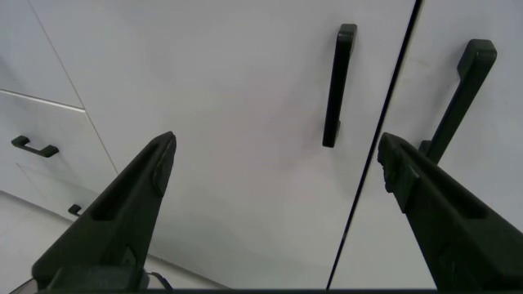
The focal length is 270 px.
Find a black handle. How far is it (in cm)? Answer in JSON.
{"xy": [347, 31], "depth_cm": 18.0}
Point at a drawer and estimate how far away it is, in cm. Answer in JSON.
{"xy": [53, 123], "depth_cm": 46.0}
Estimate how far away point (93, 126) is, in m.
0.415
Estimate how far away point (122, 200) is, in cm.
8.5
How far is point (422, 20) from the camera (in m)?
0.176
